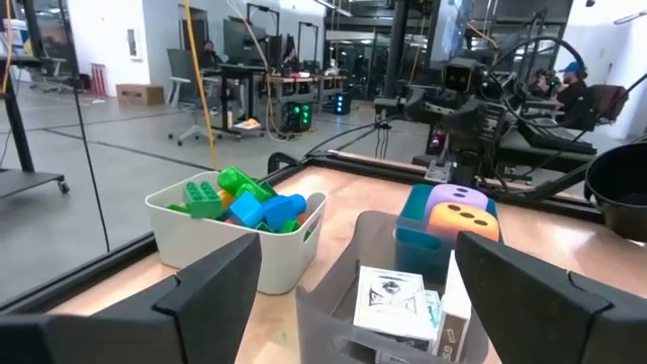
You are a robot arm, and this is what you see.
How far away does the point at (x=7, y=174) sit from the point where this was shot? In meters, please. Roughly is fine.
Approximately 2.5 metres.
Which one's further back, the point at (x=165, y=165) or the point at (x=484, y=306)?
The point at (x=165, y=165).
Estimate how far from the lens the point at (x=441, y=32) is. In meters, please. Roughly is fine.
Approximately 0.9 metres.
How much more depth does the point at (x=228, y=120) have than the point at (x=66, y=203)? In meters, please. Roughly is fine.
Approximately 2.2 metres.
